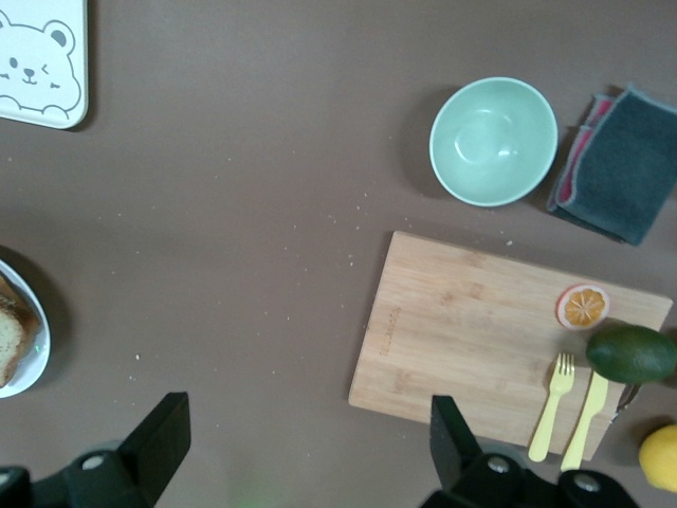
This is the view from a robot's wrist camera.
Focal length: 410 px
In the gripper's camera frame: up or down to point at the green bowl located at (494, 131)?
Up
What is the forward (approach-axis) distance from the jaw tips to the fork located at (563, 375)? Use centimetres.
Approximately 30.7cm
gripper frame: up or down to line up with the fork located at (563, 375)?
Down
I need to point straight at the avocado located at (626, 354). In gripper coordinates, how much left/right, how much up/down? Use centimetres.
31.2cm right, 7.3cm down
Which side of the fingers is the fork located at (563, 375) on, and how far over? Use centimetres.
27.9cm right
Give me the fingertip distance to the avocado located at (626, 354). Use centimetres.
Approximately 40.7cm
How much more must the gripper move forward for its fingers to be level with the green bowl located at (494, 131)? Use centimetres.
Approximately 27.5cm
